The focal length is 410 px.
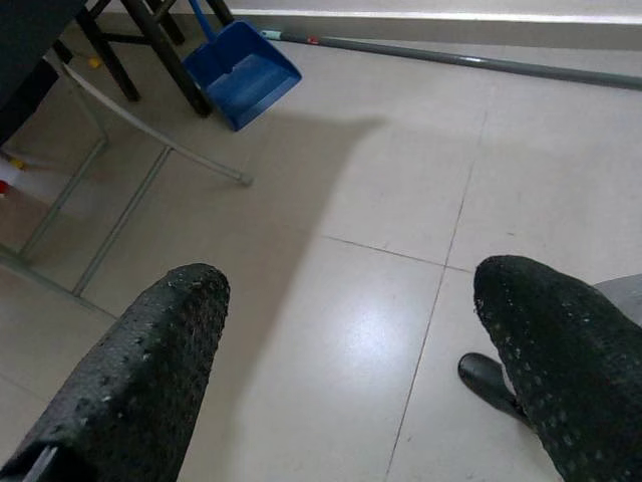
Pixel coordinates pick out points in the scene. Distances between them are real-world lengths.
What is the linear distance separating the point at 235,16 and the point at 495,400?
1.26 meters

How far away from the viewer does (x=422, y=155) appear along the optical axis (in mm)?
954

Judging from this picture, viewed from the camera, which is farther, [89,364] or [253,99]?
[253,99]

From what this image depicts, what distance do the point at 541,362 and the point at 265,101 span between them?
1148 mm

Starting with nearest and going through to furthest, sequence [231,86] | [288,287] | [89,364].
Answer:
[89,364]
[288,287]
[231,86]

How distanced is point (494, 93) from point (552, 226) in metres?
0.36

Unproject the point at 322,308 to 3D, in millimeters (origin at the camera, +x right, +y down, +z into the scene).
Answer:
(-3, 148, 868)

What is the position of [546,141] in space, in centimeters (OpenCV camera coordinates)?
(49.6, -22.0, 89.8)

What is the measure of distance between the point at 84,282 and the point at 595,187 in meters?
1.18

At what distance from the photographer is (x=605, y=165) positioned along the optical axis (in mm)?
852

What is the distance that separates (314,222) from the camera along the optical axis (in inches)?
37.51

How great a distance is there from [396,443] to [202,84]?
3.352 ft

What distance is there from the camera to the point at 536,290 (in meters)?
0.08

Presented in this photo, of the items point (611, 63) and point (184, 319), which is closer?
point (184, 319)

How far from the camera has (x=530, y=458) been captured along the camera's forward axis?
2.204ft

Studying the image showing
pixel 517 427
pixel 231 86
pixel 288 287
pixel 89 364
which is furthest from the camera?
pixel 231 86

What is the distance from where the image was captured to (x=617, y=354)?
0.203 ft

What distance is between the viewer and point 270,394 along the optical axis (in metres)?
0.83

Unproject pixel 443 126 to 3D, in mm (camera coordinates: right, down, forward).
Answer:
(289, -273, 972)

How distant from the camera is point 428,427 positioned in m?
0.73

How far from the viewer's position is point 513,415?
69.2 cm

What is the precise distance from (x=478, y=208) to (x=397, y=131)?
28.0cm

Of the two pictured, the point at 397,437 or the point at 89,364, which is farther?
the point at 397,437
